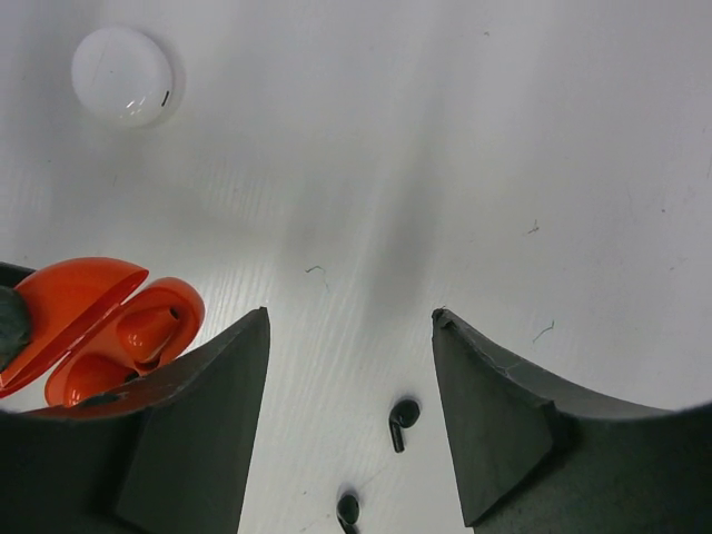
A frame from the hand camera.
Should the hand be moved left or right to match up with the white disc? Answer in JSON.
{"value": "left"}

Would the hand remain short of the white disc following a 8.9 cm forward move along its axis? Answer in JSON.
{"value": true}

